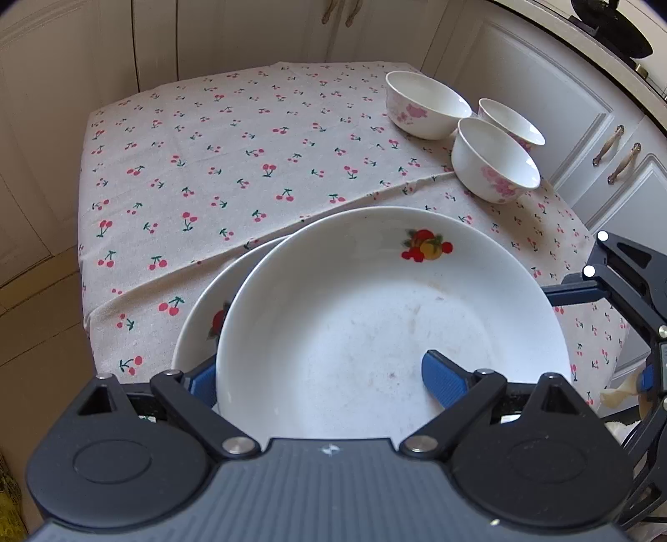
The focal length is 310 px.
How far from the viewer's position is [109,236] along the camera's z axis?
194 millimetres

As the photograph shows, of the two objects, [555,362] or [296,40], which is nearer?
[555,362]

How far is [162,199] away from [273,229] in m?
0.098

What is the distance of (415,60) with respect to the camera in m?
0.770

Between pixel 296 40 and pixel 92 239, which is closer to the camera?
pixel 92 239

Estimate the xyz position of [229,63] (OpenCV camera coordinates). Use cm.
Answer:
(-21.7, -46.8, 52.4)

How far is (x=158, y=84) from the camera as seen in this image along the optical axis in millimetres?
470

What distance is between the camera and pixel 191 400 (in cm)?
7.7

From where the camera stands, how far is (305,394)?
14.3cm

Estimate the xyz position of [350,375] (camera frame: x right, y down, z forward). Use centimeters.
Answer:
(1.0, 4.8, 15.1)

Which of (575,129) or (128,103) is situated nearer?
(128,103)

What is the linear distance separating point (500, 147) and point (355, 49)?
0.579m

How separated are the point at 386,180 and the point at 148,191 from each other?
0.703 feet

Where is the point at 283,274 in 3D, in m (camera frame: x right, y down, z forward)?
(-0.023, -0.003, 0.149)

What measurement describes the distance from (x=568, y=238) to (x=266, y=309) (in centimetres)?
37.8

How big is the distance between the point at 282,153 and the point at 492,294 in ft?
0.708

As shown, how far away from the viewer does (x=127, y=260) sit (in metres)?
0.188

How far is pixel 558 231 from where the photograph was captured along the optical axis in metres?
0.309

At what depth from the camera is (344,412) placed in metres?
0.143

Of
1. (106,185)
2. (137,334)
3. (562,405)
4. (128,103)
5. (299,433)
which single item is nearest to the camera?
(562,405)

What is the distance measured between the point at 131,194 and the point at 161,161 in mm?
45

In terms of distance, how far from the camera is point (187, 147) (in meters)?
0.252

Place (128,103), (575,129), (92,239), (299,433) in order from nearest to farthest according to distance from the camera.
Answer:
(299,433), (92,239), (128,103), (575,129)
